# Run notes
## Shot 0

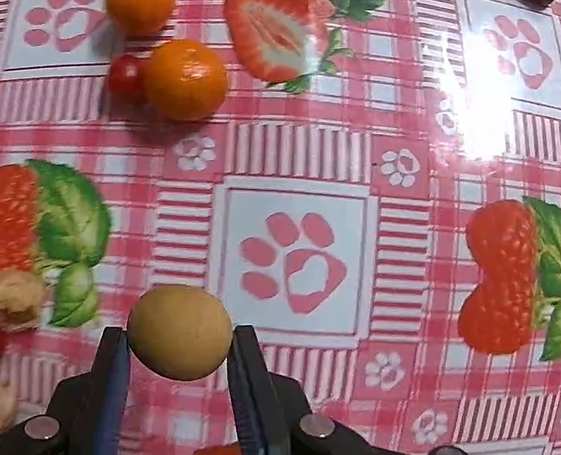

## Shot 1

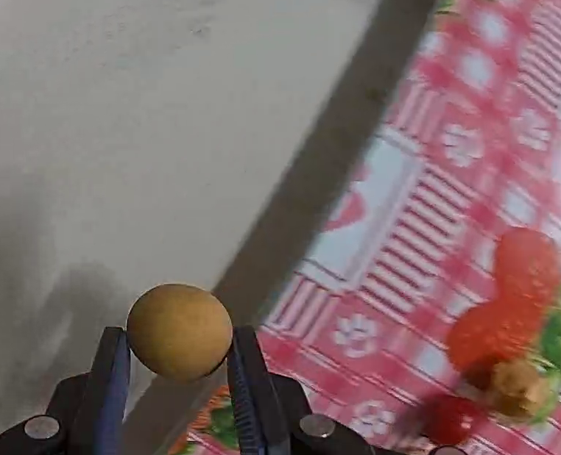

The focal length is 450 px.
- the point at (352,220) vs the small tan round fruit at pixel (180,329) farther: the point at (352,220)
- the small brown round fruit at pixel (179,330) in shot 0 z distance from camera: 0.106 m
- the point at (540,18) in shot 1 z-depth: 0.190 m
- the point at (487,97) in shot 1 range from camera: 0.191 m
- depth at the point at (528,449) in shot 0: 0.208 m
